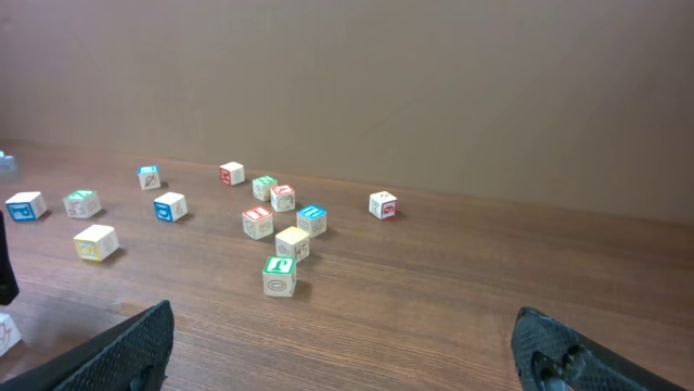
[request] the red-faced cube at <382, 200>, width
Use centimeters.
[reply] 4.2 cm wide.
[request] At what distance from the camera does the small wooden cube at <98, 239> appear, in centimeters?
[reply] It's roughly 40.2 cm from the lens.
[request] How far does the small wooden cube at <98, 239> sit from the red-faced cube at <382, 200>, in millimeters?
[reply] They're about 362 mm apart.
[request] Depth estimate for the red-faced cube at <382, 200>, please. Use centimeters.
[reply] 51.8 cm from the camera.
